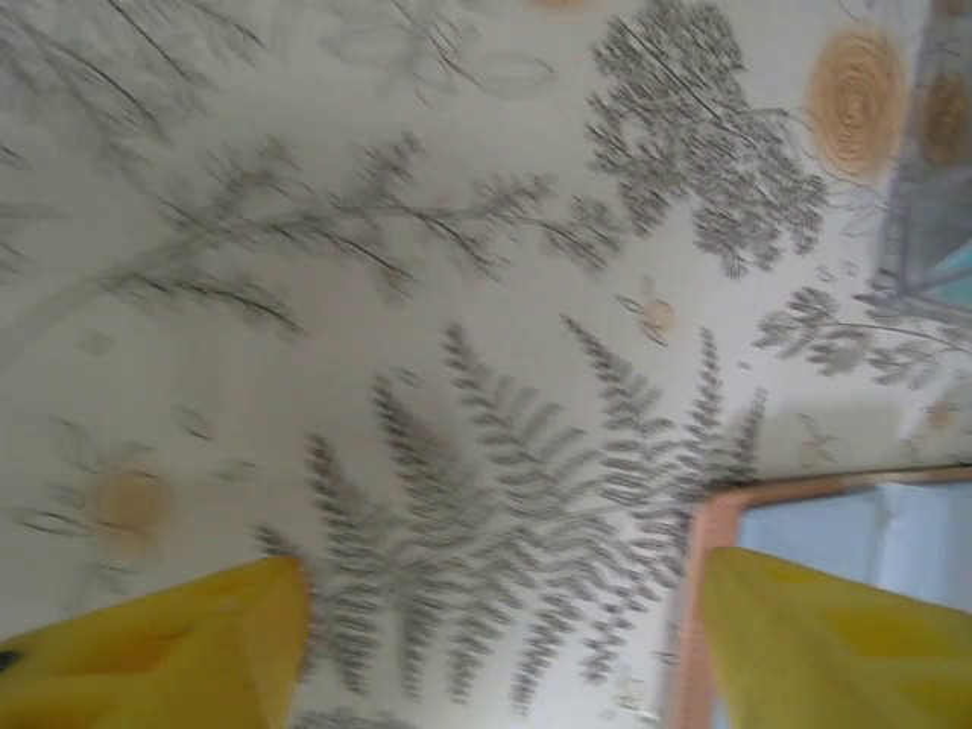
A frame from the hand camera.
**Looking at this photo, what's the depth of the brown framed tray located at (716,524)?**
163 mm

